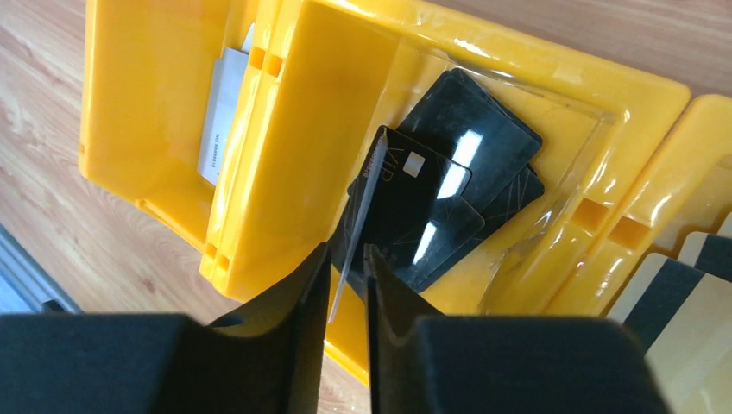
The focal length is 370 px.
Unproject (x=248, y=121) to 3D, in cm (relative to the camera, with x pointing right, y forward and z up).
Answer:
(-4.5, 14.4, 3.3)

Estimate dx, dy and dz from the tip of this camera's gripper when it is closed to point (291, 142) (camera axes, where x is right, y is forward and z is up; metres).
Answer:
(-0.023, 0.004, 0.045)

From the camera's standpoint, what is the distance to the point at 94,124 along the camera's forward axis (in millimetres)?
205

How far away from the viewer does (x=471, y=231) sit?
17.8 cm

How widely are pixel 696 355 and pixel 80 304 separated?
54.4cm

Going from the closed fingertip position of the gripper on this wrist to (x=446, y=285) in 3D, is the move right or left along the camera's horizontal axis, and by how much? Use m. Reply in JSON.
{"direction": "right", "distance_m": 0.051}

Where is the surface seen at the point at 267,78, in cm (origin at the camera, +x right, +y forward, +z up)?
(-3.5, 13.5, 4.6)

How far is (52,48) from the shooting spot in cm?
35.3

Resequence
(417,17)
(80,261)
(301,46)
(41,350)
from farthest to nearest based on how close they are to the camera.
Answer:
(80,261) → (301,46) → (417,17) → (41,350)

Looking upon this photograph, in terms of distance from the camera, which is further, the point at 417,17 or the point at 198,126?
the point at 198,126

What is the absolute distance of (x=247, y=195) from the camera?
0.152 m

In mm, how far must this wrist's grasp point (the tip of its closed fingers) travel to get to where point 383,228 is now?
54

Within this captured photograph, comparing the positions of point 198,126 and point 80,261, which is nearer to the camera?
point 198,126

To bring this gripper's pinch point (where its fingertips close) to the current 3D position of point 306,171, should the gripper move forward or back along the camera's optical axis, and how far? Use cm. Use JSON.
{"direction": "forward", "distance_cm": 2.2}

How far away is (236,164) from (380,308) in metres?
0.096

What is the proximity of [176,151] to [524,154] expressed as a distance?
22.0 centimetres

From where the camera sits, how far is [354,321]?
0.205m

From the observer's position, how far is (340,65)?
0.153 meters

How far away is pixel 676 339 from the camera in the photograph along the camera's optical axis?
0.483ft

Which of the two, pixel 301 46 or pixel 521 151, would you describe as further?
pixel 521 151

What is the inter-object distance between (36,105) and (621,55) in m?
0.512

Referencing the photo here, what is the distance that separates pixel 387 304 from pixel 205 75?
22.0 cm

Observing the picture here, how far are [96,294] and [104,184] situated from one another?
0.251 m

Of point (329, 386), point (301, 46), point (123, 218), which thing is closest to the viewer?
point (301, 46)

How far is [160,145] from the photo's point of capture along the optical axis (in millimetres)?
242

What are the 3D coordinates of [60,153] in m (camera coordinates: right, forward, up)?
(-0.316, 0.384, 0.053)

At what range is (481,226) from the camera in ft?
0.577
